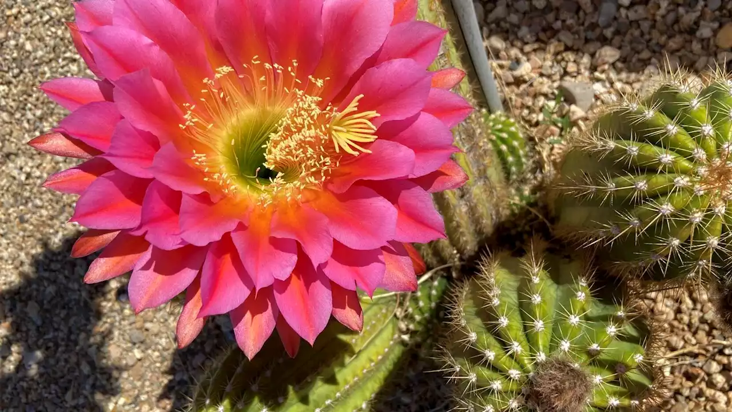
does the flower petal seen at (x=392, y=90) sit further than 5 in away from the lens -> Yes
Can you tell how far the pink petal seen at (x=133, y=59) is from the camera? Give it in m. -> Looks like 0.263 m.
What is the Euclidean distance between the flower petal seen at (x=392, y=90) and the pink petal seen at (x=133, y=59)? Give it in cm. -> That's roughly 8.8 cm.
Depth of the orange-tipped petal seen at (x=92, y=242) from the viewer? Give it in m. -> Around 0.285 m.
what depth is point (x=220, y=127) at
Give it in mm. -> 315 mm.
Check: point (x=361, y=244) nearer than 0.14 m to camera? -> No
